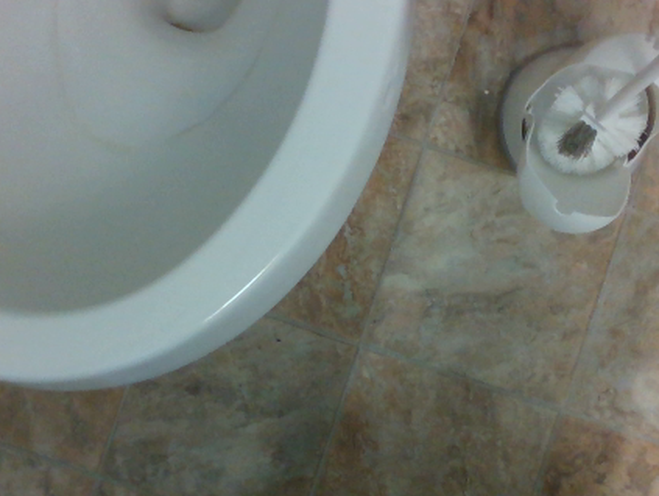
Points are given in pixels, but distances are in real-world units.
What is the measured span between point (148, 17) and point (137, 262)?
0.25 meters

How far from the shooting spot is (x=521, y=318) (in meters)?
0.88

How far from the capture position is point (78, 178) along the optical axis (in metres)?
0.67

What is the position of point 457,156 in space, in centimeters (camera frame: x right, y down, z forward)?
(11.9, -8.5, 88.9)

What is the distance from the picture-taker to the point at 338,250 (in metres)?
0.89

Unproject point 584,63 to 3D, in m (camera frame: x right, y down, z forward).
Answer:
(0.191, -0.139, 0.723)

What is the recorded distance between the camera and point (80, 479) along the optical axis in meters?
0.88

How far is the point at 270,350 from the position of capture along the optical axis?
2.903 feet

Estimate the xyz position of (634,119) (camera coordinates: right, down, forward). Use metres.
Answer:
(0.244, -0.103, 0.771)

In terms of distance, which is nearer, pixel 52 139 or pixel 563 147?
pixel 52 139

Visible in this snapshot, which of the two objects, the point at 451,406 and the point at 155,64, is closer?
the point at 155,64

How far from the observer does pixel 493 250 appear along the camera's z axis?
88.6 cm

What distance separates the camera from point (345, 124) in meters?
0.51

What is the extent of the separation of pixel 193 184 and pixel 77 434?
35.7 cm

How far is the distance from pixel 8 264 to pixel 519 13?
1.751 ft

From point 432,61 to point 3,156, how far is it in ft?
1.36

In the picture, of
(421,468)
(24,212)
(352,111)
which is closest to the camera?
(352,111)

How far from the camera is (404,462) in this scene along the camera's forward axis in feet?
2.89

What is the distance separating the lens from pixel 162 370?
0.55 m

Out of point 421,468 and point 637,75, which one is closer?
point 637,75

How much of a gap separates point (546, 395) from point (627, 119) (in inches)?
10.49

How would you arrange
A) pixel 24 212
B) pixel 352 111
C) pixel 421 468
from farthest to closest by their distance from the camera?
1. pixel 421 468
2. pixel 24 212
3. pixel 352 111

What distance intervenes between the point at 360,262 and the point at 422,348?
99 millimetres
